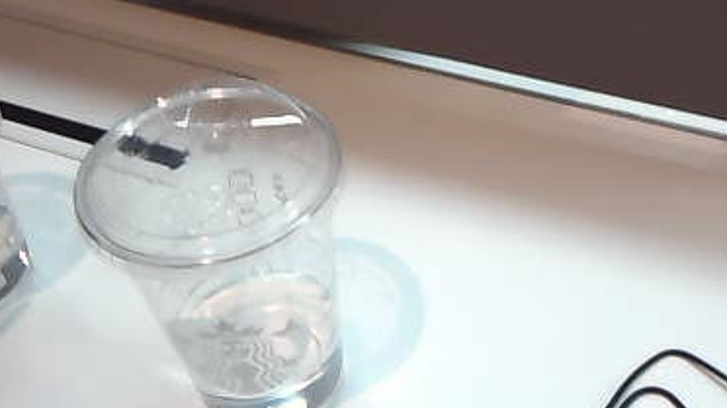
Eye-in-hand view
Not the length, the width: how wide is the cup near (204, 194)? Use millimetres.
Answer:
83 millimetres
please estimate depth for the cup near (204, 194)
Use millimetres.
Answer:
316 millimetres
